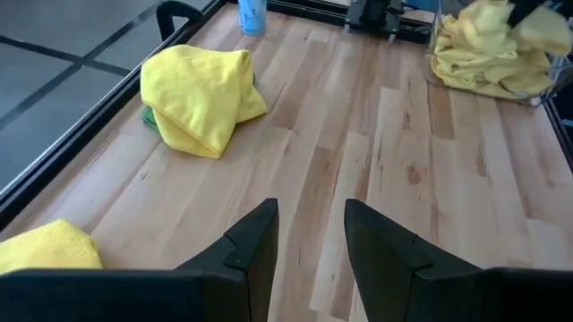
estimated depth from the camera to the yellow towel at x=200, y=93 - 41.3 centimeters
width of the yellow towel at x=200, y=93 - 16.0 centimeters
